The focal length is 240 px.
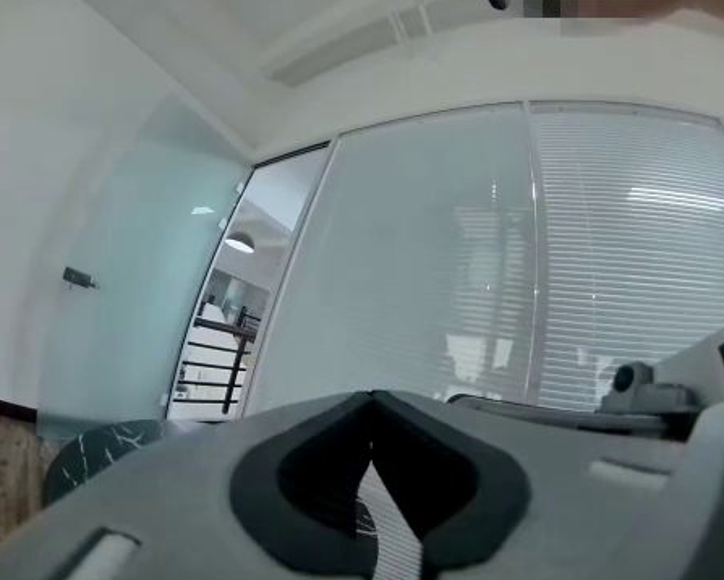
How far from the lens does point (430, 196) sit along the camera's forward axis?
940 mm

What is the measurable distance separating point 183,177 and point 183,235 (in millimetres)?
407

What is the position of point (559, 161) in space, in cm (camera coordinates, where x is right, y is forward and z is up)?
(75.5, 70.5, 48.7)

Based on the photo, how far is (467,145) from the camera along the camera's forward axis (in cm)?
92.7

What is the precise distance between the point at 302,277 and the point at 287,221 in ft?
5.265

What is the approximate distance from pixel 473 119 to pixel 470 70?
1.512ft

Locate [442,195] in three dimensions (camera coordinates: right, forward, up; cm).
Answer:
(32.5, 91.2, 38.1)

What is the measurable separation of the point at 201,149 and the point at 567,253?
7.192 feet

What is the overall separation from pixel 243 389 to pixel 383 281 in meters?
0.835

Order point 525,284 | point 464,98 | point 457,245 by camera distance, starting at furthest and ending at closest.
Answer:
point 464,98 > point 457,245 > point 525,284

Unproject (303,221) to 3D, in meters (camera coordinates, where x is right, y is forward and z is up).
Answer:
(-0.312, 1.258, 0.366)

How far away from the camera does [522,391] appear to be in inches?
23.50

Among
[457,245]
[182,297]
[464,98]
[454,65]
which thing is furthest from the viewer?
[182,297]

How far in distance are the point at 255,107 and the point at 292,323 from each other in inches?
80.80

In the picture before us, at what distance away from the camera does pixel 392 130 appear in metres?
1.181

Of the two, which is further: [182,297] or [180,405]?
[180,405]

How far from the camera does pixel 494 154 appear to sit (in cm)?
84.9

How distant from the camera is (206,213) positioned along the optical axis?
5.246 feet

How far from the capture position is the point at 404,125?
1.155 m

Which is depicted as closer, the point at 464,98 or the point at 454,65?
the point at 464,98

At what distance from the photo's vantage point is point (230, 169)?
1.694 meters

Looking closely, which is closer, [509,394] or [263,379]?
[509,394]

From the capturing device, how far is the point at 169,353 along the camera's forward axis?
1.487 m
